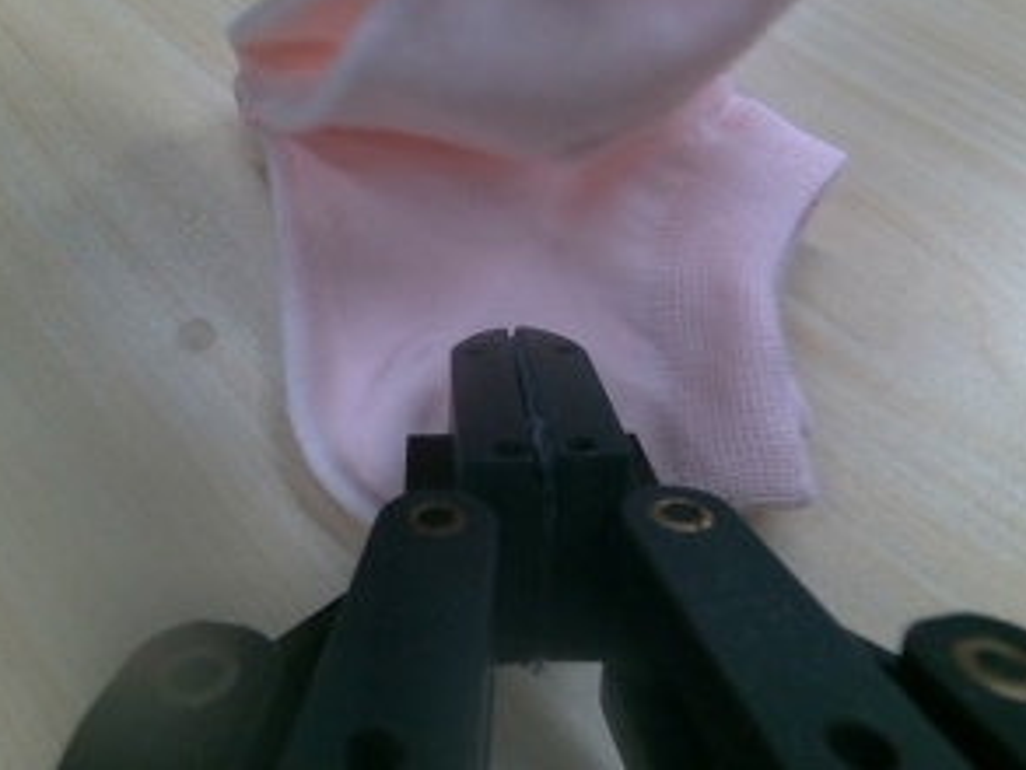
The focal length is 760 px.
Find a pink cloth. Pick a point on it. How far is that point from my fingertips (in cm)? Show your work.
Where the fingertips would meet: at (503, 393), depth ≈ 11.2 cm
Pink cloth: at (530, 173), depth ≈ 12.4 cm
Forward = object depth - fingertip depth = 12.4 - 11.2 = 1.2 cm
Right of the fingertips ≈ 0.5 cm
Down from the fingertips ≈ -3.5 cm
Straight-line distance = sqrt(forward^2 + right^2 + down^2) = sqrt(1.2^2 + 0.5^2 + (-3.5)^2) = 3.7 cm
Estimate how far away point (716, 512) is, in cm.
6.9
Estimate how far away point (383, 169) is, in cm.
12.5
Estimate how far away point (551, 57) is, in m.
0.10
